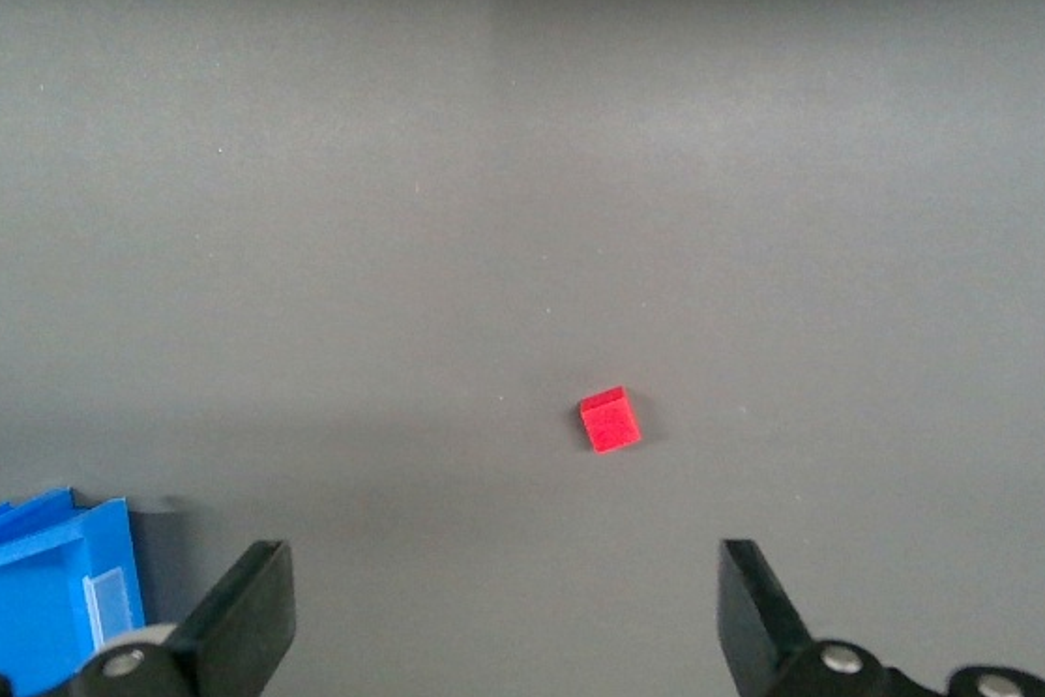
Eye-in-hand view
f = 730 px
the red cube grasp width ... 3.9 cm
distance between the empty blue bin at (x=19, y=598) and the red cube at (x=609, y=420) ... 51.3 cm
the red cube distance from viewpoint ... 54.7 cm
